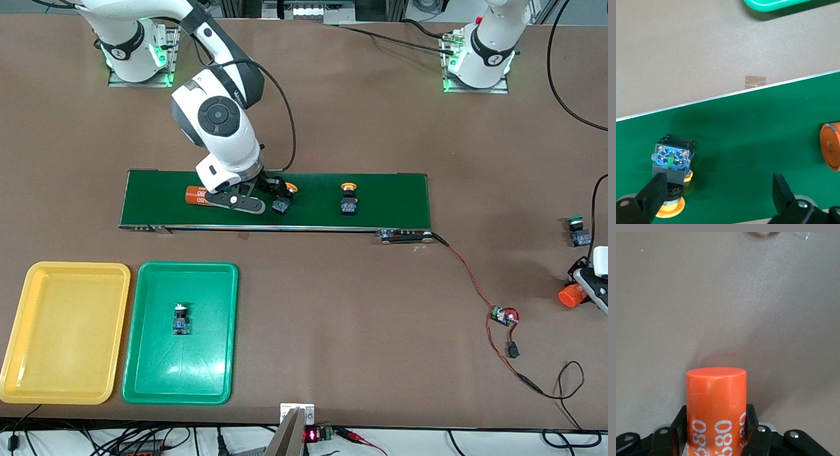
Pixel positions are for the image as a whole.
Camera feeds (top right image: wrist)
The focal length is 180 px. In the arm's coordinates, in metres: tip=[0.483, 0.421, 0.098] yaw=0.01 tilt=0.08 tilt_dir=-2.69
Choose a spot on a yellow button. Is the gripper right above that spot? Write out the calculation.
Yellow button: pixel (672, 179)
Going straight down, the gripper lands at: (725, 163)
Gap right in the picture ≈ -0.045 m
Gap up in the picture ≈ -0.001 m
Picture right, in the arm's axes = (cos(yaw), sin(yaw)) = (cos(0.01), sin(0.01)) = (1.000, 0.010)
Picture up, in the arm's axes = (-sin(yaw), cos(yaw)) = (-0.010, 1.000)
Move = gap right × picture right + gap up × picture up = -0.045 × (1.000, 0.010) + (-0.001) × (-0.010, 1.000) = (-0.045, -0.001) m
New position = tip + move = (0.483, 0.421) + (-0.045, -0.001) = (0.438, 0.420) m
Length of the move = √((-0.045)² + (-0.001)²) = 0.045 m
Lined up (within 0.02 m)? 0.045 ≥ 0.02, so no
